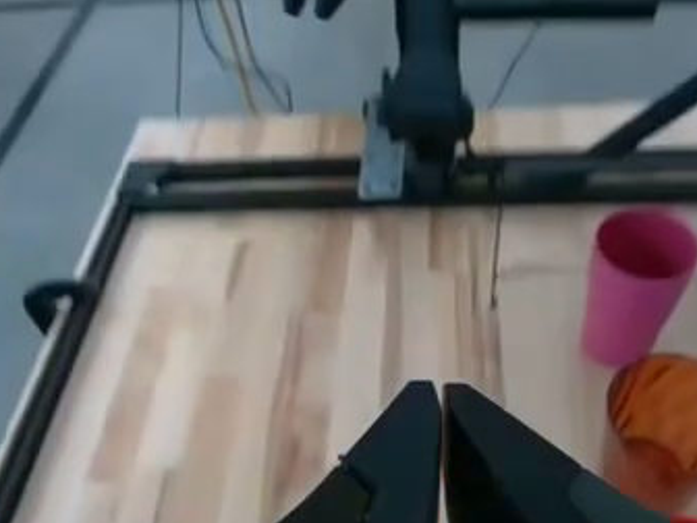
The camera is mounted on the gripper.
Input: The red cup @ (646, 243): how wide?
Output: Approx. 72 mm
Input: How far is the orange cup @ (677, 409) from where the picture was taken?
Output: Approx. 446 mm
Input: Give the true size of the red cup @ (646, 243) along its longest axis.
Output: Approx. 141 mm
Input: Estimate the camera's range to the red cup @ (646, 243).
Output: Approx. 578 mm
